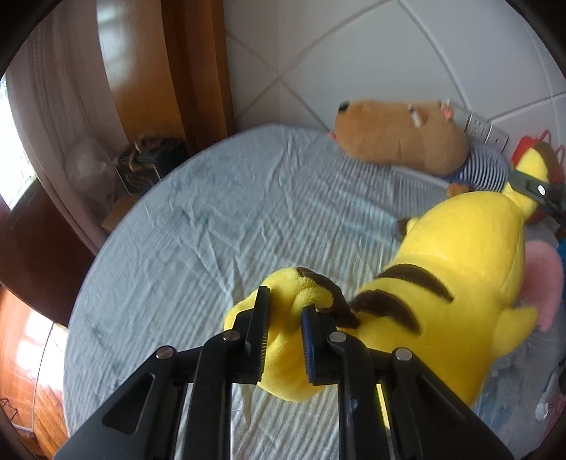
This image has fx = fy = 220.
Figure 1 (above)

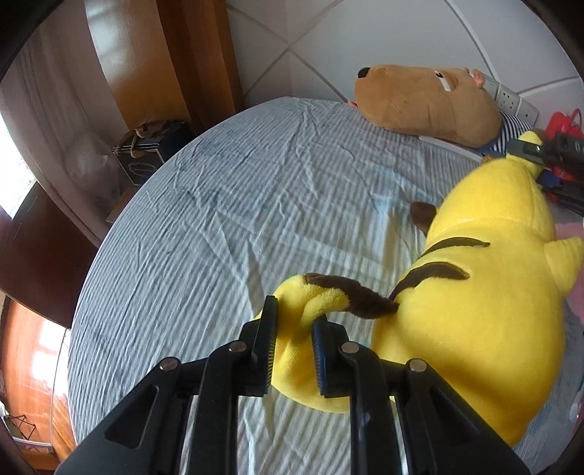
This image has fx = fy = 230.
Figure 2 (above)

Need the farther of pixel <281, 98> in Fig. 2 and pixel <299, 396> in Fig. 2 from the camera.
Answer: Pixel <281, 98> in Fig. 2.
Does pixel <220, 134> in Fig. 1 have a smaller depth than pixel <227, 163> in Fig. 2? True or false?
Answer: False.
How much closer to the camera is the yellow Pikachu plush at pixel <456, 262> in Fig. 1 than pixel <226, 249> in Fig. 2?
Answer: 13.1cm.
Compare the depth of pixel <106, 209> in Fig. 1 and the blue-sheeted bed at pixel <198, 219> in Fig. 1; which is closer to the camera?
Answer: The blue-sheeted bed at pixel <198, 219> in Fig. 1.
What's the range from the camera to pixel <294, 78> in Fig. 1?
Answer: 48.1cm.
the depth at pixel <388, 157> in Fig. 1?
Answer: 36.4cm.
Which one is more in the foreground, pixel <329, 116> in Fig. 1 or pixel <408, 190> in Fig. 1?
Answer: Pixel <408, 190> in Fig. 1.
